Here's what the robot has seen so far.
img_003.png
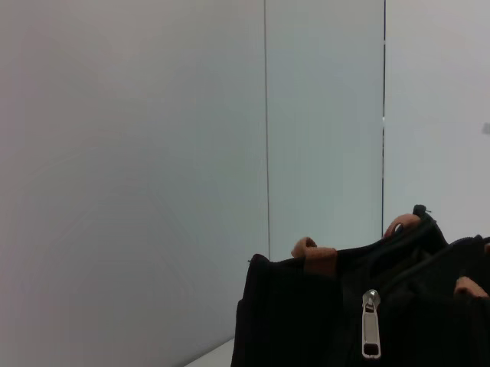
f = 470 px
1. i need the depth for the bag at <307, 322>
approximately 0.267 meters
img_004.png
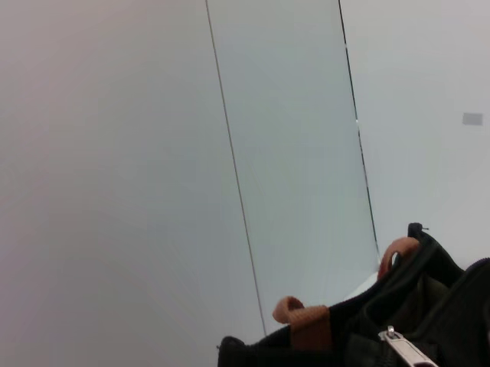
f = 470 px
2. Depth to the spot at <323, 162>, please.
approximately 0.762 meters
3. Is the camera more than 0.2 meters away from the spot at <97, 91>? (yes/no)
yes
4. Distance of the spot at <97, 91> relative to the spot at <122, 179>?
approximately 0.083 meters
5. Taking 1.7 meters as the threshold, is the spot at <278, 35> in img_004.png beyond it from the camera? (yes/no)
no
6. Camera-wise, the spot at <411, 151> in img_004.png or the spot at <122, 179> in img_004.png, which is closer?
the spot at <122, 179> in img_004.png
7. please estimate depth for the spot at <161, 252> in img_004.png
approximately 0.473 meters
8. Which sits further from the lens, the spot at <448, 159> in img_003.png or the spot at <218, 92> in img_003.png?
the spot at <448, 159> in img_003.png
